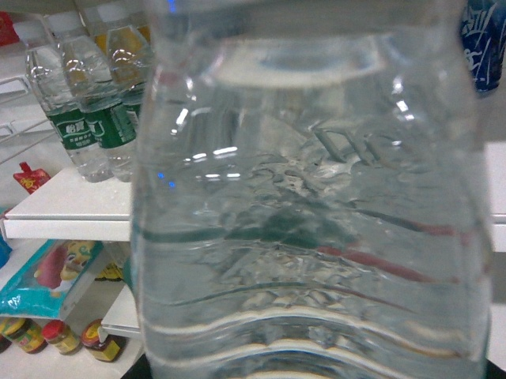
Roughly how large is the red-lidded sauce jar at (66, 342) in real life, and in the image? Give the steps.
Real size ~ 11.3 cm
Opposite edges: (48, 324), (76, 352)
Apparent size = sqrt((76 - 48)**2 + (352 - 324)**2) = 40 px
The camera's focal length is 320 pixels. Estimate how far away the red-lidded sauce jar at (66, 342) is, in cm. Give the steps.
Depth = focal length * real size / apparent size = 320 * 11.3 / 40 = 90.4 cm
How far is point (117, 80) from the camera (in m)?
0.390
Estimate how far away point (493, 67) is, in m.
0.455
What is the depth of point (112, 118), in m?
0.419
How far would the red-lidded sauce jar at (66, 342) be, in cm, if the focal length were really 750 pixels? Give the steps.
Depth = focal length * real size / apparent size = 750 * 11.3 / 40 = 211.9 cm
